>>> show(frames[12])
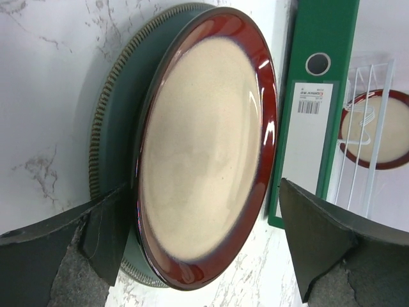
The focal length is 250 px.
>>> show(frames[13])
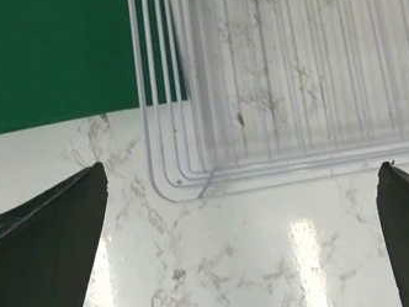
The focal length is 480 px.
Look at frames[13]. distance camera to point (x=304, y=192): 44 cm.
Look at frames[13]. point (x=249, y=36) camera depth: 45 cm.
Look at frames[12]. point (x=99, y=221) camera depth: 10 cm.
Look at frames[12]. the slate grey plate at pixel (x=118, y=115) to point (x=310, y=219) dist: 10 cm.
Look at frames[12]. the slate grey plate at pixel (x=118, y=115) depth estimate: 13 cm.
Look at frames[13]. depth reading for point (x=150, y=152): 45 cm.
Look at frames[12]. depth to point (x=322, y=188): 33 cm.
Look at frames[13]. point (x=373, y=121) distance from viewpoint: 44 cm.
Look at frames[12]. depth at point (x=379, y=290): 6 cm.
